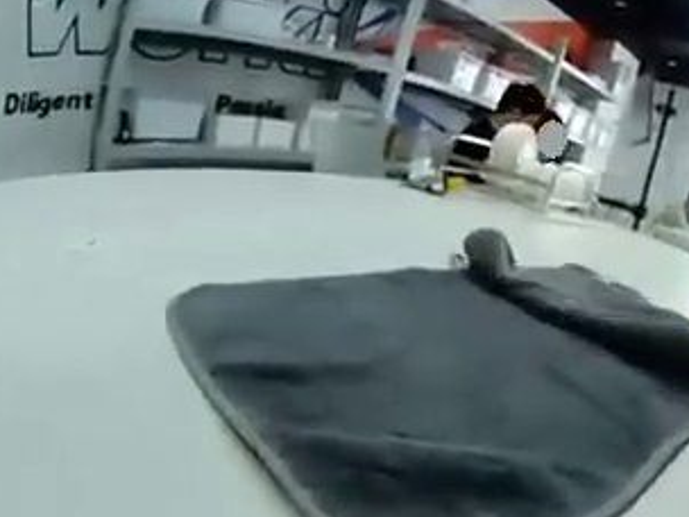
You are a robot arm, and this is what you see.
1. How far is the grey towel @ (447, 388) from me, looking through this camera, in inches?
10.8
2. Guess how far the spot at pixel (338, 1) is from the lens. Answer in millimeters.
3058
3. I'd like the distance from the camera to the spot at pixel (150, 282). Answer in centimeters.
39.8
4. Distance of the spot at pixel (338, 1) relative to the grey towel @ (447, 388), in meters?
3.366
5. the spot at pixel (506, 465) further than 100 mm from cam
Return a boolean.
True
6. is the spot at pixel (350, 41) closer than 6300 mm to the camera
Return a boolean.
True
